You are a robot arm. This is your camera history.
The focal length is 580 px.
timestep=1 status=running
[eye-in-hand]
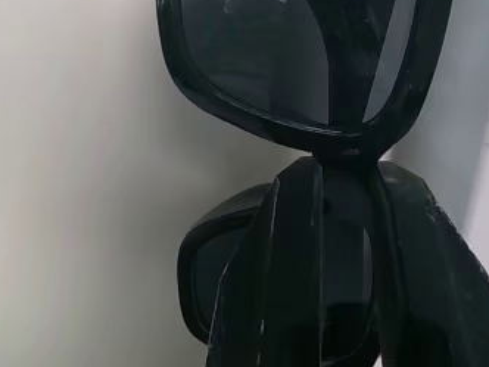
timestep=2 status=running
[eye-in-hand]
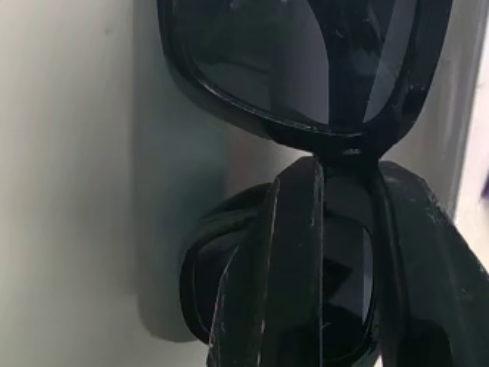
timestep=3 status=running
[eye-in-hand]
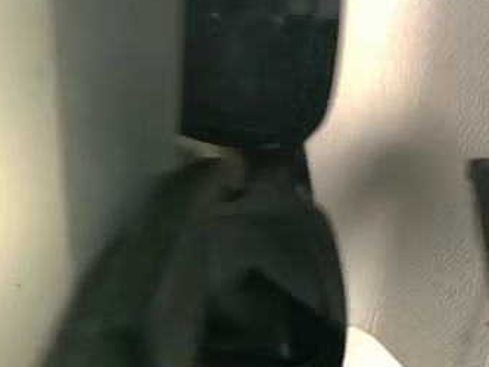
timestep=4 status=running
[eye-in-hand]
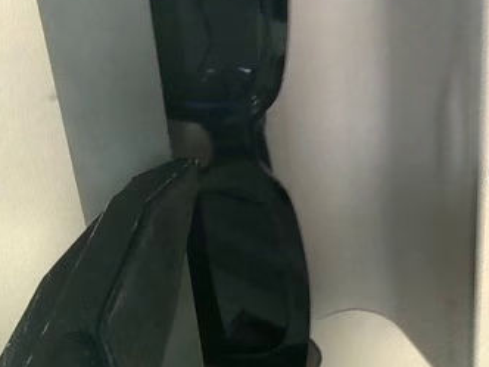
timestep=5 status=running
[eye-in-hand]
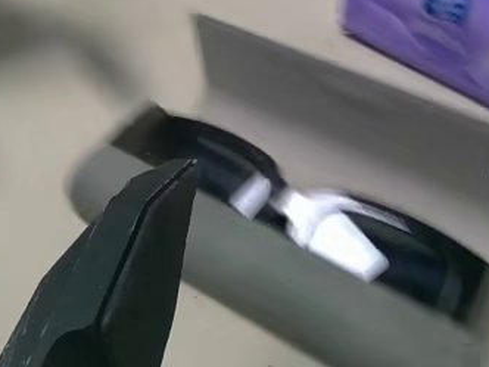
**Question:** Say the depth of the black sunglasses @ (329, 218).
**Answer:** Around 0.198 m.

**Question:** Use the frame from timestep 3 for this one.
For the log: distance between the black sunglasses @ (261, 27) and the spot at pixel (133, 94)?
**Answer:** Around 0.031 m.

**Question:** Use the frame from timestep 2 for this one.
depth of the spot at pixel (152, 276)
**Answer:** Around 0.190 m.

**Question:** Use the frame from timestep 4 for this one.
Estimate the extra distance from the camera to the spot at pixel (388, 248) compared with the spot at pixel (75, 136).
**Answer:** Around 0.060 m.

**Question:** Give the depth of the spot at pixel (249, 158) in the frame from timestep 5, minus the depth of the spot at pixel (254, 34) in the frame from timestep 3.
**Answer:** 0.105 m.

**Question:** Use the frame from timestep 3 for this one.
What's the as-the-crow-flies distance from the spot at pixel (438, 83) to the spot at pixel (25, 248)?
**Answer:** Around 0.107 m.

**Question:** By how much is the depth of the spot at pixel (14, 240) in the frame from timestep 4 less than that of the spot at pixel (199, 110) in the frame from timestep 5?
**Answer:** 0.127 m.

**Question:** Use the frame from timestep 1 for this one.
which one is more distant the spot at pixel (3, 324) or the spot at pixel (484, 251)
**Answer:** The spot at pixel (484, 251).

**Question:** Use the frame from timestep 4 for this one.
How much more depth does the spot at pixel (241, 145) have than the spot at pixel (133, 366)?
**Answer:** Around 0.044 m.

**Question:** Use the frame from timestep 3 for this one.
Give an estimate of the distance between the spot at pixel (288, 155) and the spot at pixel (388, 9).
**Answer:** Around 0.052 m.

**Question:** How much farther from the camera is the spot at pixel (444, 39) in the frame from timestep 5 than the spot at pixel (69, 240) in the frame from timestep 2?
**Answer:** 0.098 m.

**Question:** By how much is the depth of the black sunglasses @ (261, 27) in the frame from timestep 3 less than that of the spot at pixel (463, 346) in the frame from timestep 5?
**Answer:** 0.051 m.

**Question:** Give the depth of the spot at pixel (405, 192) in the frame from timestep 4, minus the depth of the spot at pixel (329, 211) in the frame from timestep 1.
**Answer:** 0.044 m.

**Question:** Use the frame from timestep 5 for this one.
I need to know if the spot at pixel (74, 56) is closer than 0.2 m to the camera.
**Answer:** No.

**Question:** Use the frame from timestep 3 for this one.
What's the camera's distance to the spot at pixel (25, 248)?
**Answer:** Around 0.141 m.

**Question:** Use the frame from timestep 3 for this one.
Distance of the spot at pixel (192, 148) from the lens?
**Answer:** Around 0.124 m.

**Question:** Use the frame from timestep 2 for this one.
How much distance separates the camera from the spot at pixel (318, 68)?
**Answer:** Around 0.111 m.

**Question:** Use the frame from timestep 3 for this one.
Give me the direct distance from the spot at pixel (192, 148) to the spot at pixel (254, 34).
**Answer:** Around 0.027 m.

